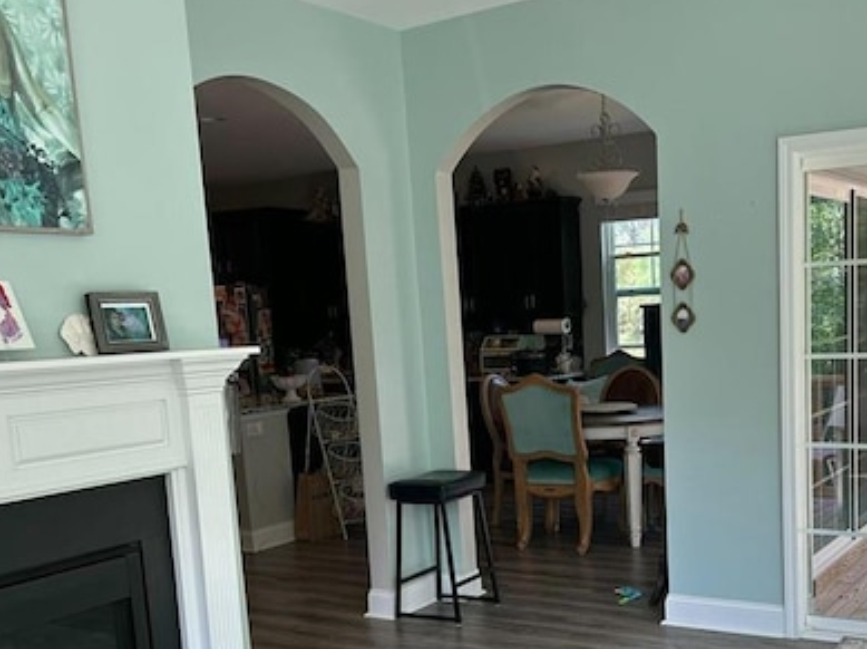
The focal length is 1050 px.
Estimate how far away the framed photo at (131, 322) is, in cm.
306.8
